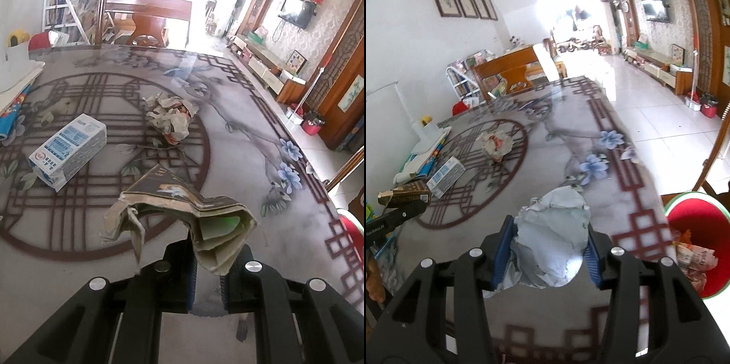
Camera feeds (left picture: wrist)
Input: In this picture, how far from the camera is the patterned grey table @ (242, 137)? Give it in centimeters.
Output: I'd say 39.0cm.
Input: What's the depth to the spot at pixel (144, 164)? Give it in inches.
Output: 11.8in, roughly.
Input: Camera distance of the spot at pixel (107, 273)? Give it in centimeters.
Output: It's about 19.8cm away.
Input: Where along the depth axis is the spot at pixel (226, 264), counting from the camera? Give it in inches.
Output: The depth is 2.7in.
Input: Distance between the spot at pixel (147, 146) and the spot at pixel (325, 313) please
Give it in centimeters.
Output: Estimated: 30.8cm.
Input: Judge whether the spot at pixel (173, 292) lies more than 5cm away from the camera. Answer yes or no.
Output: yes
